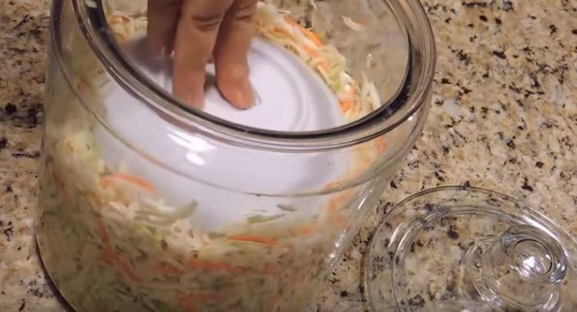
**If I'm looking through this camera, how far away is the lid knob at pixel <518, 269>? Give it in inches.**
Around 27.7 inches

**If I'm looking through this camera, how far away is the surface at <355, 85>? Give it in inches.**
Around 28.3 inches

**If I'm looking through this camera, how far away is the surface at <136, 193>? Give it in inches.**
Around 23.1 inches

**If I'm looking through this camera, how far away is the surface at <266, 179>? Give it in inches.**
Around 22.7 inches

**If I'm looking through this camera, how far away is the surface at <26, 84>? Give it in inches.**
Around 29.0 inches

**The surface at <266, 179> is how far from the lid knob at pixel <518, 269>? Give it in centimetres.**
Around 19.9 centimetres

